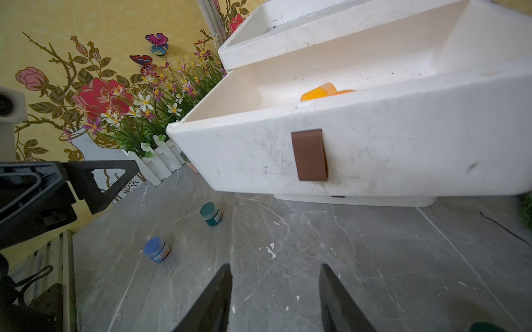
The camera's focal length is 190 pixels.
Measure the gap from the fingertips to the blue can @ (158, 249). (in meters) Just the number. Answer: 0.322
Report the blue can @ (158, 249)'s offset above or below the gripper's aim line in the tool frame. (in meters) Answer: down: 0.183
